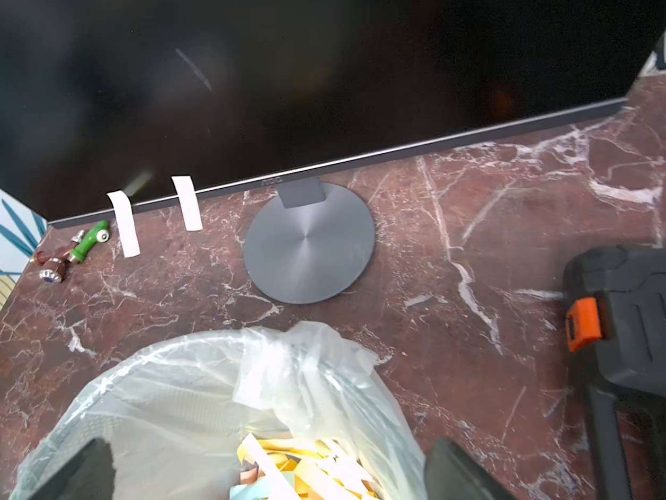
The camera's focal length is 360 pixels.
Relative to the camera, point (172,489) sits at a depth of 10.8 inches.
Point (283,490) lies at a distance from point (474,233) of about 14.6 inches.
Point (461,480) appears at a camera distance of 3.4 inches.
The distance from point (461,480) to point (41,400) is 25.6 inches.
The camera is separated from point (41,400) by 19.0 inches.
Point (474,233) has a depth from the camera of 20.1 inches.
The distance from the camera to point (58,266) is 23.1 inches.
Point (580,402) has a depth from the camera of 15.8 inches.
